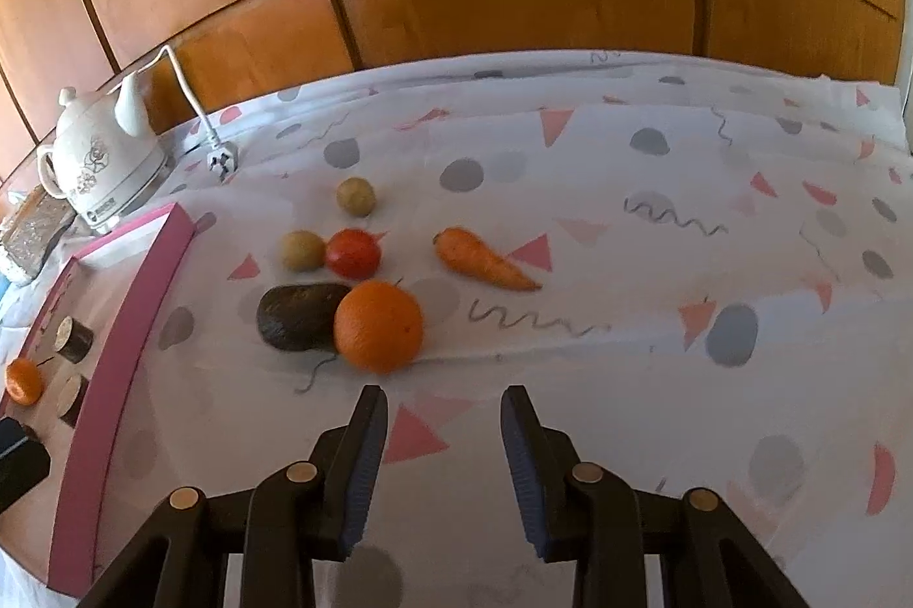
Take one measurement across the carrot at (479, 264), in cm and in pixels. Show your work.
Physical span ≈ 5.1 cm
Edge pixels: (437, 233), (516, 291)
Span in pixels = sqrt((516 - 437)^2 + (291 - 233)^2) = 98 px
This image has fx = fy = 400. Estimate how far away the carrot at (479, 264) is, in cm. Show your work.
Depth = focal length * physical span / span in pixels = 400 * 5.1 / 98 = 20.8 cm
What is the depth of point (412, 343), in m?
0.165
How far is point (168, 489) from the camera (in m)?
0.144
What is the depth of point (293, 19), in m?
0.353
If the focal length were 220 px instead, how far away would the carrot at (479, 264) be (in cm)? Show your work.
Depth = focal length * physical span / span in pixels = 220 * 5.1 / 98 = 11.4 cm
